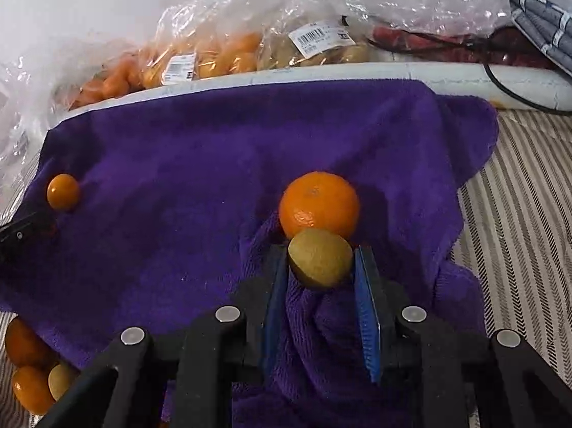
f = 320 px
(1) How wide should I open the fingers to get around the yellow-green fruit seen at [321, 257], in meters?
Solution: 0.023 meters
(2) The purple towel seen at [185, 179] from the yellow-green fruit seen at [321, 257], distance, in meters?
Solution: 0.144 meters
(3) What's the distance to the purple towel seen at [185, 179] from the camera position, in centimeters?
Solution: 21.1 centimeters
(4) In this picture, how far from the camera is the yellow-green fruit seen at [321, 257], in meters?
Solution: 0.107 meters
